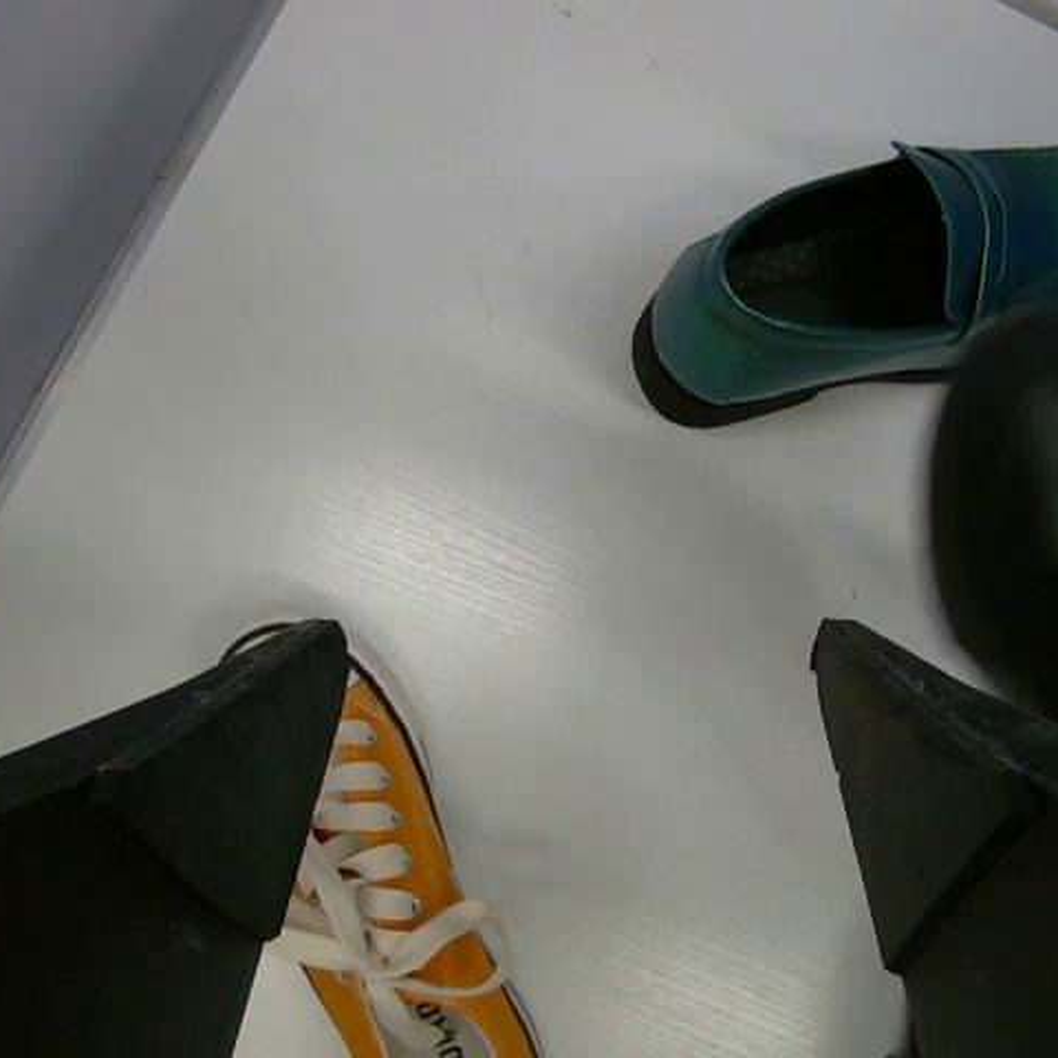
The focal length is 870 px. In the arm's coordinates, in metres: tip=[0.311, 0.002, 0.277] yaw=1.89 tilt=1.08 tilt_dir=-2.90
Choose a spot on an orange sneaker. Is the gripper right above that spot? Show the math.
Orange sneaker: at (382, 931)
Going straight down, the gripper lands at: (518, 679)
Error right in the picture ~ -0.052 m
Error up in the picture ~ -0.094 m
Picture right, in the arm's axes = (cos(yaw), sin(yaw)) = (cos(1.89), sin(1.89)) = (-0.314, 0.949)
Picture up, in the arm's axes = (-sin(yaw), cos(yaw)) = (-0.949, -0.314)
Move = error right * picture right + error up * picture up = -0.052 * (-0.314, 0.949) + (-0.094) * (-0.949, -0.314) = (0.106, -0.020) m
Goal = tip + move = (0.311, 0.002) + (0.106, -0.020) = (0.417, -0.018) m
Distance to move = sqrt(0.106**2 + (-0.020)**2) = 0.108 m
Lined up (within 0.02 m)? 0.108 >= 0.02, so no
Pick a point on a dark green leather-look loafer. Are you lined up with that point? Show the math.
Dark green leather-look loafer: at (862, 274)
Going straight down, the gripper lands at: (518, 679)
Error right in the picture ~ 0.160 m
Error up in the picture ~ 0.190 m
Picture right, in the arm's axes = (cos(yaw), sin(yaw)) = (cos(1.89), sin(1.89)) = (-0.314, 0.949)
Picture up, in the arm's axes = (-sin(yaw), cos(yaw)) = (-0.949, -0.314)
Move = error right * picture right + error up * picture up = 0.160 * (-0.314, 0.949) + 0.190 * (-0.949, -0.314) = (-0.231, 0.092) m
Goal = tip + move = (0.311, 0.002) + (-0.231, 0.092) = (0.080, 0.094) m
Distance to move = sqrt((-0.231)**2 + 0.092**2) = 0.249 m
Lined up (within 0.02 m)? 0.249 >= 0.02, so no
